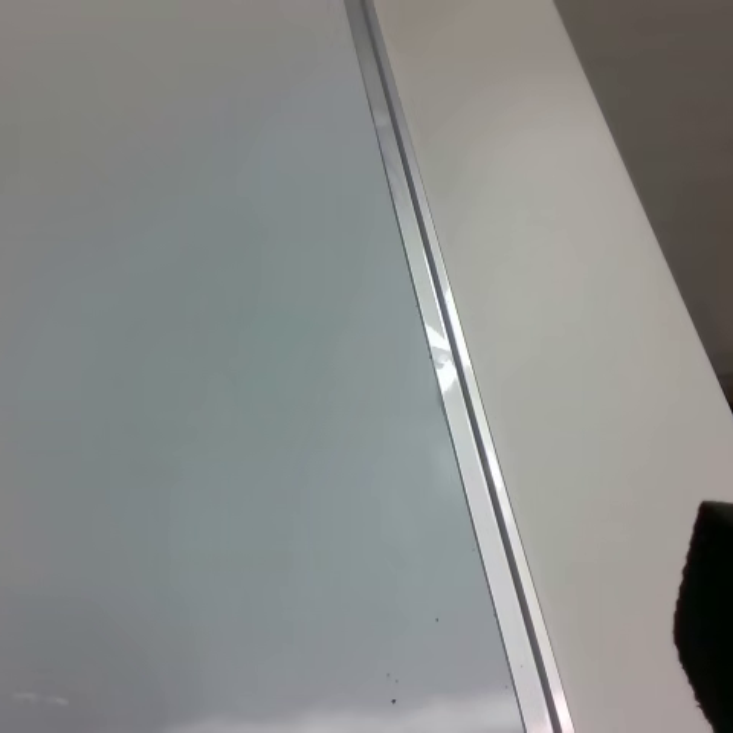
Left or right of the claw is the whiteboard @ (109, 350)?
Left
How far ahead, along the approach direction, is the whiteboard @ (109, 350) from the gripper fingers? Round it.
31 centimeters
